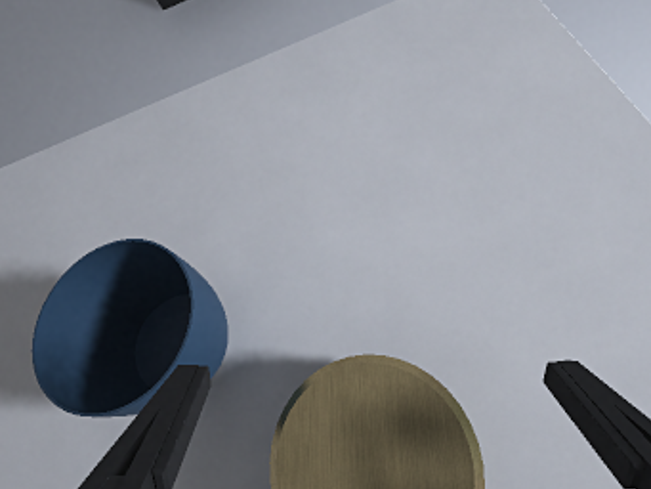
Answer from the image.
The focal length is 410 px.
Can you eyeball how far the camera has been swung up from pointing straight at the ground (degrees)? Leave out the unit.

26

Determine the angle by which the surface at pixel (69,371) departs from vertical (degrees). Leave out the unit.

3

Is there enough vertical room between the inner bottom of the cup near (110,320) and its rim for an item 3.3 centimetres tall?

Yes

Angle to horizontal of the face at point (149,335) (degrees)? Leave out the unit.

2

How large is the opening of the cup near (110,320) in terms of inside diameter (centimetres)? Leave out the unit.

7.4

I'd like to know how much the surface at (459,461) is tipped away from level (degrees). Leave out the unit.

0

